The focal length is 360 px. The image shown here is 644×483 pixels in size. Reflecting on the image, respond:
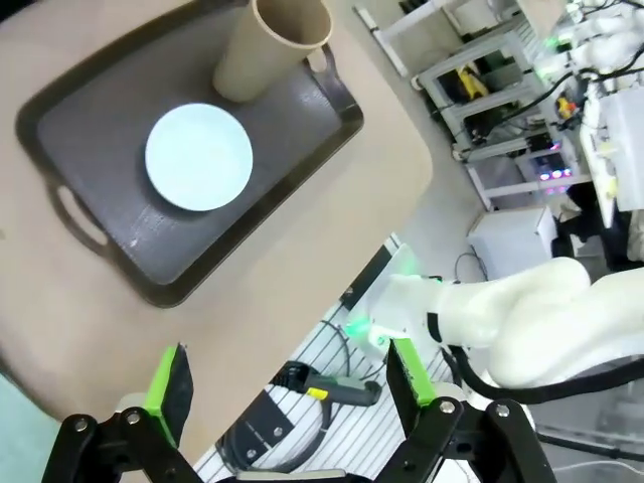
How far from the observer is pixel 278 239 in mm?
466

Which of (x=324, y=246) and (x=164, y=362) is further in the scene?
(x=324, y=246)

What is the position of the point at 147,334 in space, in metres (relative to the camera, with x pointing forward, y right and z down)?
(0.374, -0.188, 0.096)

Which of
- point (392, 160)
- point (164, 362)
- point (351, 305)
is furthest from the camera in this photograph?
point (351, 305)

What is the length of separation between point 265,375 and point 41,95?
0.431m

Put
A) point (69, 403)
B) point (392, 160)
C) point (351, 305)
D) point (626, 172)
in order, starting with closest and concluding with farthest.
point (69, 403) → point (392, 160) → point (351, 305) → point (626, 172)

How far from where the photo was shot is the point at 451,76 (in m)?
1.840

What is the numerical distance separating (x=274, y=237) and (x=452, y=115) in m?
1.830

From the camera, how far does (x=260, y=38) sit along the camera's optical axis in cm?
29.3

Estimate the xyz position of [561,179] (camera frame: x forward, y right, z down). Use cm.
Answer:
(172.0, 140.3, -39.3)

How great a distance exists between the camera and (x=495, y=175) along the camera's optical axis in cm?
227.7

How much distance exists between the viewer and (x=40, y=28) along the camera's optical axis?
30.0 centimetres

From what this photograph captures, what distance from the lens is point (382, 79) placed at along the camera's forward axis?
57.9 centimetres

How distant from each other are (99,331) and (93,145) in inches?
8.09

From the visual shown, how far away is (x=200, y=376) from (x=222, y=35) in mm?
440

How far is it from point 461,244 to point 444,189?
0.342 m

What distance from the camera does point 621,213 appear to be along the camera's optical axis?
5.093 ft

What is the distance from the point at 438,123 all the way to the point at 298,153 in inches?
71.57

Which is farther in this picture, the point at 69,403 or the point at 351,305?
the point at 351,305

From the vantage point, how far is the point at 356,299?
2.317 feet

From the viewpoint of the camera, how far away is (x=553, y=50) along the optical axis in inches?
61.10

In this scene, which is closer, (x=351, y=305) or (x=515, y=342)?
(x=515, y=342)

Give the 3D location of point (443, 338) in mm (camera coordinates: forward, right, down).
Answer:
(580, 218, 151)
